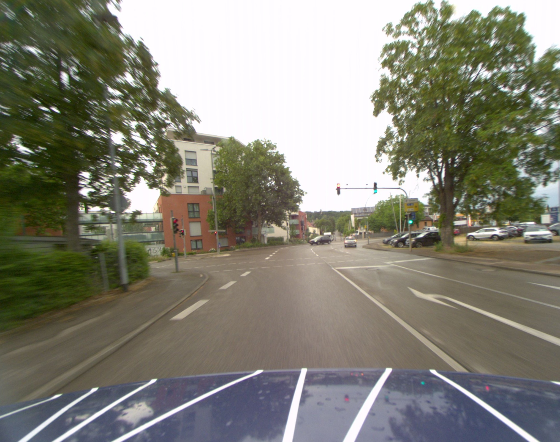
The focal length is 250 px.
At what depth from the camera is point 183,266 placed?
19173 millimetres

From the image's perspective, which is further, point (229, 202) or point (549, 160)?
point (229, 202)

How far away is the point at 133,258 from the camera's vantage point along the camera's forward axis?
34.7ft

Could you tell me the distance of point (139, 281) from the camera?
35.3 ft

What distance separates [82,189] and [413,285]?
1186 centimetres

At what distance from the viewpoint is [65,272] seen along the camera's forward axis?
251 inches

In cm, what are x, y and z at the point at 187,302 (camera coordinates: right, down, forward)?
(-250, 227, 703)

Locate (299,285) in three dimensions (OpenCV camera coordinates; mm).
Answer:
(709, 2308, 8716)

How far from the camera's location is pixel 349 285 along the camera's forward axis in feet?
27.1

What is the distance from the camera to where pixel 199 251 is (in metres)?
40.8

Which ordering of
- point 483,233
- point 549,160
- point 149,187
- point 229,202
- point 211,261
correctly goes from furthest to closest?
1. point 229,202
2. point 483,233
3. point 211,261
4. point 549,160
5. point 149,187

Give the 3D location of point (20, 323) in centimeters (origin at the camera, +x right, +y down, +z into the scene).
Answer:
(-491, 198, 516)

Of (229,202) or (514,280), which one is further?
(229,202)

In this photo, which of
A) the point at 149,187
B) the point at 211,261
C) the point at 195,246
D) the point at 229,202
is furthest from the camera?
the point at 195,246

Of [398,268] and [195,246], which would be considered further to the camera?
[195,246]

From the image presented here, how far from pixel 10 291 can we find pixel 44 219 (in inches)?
1235

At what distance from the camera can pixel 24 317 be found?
5257mm

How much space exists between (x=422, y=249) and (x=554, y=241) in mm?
13550

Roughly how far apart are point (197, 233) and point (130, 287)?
107 ft

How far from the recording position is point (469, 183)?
41.9 ft

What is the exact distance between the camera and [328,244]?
40.3 metres

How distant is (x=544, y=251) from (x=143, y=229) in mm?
43278

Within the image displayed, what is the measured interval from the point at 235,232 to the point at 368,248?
797 inches
